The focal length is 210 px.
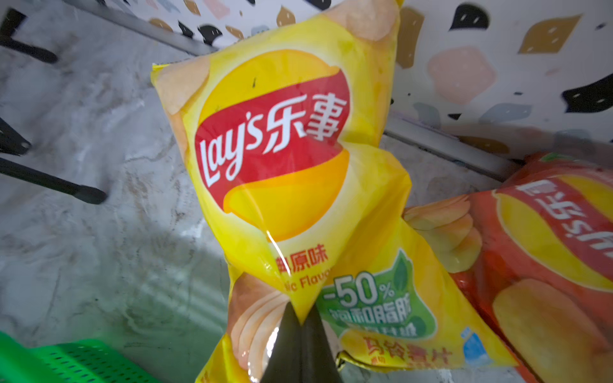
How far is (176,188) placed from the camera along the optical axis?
26.7 cm

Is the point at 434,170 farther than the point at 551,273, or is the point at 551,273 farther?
the point at 434,170

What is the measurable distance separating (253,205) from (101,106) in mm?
371

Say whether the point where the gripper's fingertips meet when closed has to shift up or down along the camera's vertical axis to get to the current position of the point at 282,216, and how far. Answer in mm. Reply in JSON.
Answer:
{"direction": "up", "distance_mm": 42}

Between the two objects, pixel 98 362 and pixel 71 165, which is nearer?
pixel 98 362

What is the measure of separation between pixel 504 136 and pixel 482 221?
146 mm

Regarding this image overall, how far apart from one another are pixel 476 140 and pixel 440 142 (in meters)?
0.041

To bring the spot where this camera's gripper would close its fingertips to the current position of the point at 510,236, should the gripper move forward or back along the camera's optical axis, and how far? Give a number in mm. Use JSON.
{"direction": "forward", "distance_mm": 40}

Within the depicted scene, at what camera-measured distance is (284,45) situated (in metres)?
0.100

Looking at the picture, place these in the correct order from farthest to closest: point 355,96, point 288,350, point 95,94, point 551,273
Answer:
point 95,94 > point 551,273 > point 355,96 > point 288,350

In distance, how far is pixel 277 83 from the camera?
9.5 cm

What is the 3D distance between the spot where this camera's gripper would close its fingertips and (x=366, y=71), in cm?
10.6

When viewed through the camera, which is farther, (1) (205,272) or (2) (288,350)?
(1) (205,272)

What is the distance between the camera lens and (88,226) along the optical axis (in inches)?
10.59

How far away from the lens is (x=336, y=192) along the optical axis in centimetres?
8.2

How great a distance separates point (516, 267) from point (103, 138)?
0.449m

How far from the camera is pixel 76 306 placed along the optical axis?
9.75 inches

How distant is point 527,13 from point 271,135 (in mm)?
194

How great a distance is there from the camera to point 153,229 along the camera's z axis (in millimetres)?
258

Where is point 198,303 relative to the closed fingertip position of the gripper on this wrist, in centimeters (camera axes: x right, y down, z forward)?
(-11.4, 6.4, 13.9)

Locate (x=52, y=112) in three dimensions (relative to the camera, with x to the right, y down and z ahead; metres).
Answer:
(-0.369, -0.107, 0.316)

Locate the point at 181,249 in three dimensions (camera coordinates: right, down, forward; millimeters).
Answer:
(-141, 64, 250)

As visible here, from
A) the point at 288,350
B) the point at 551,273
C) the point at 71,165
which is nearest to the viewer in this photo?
the point at 288,350

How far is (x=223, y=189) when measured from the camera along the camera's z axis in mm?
91

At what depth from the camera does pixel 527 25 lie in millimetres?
148

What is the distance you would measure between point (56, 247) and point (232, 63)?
0.341m

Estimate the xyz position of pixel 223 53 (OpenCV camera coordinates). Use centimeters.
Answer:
(-4.1, -6.6, 11.1)
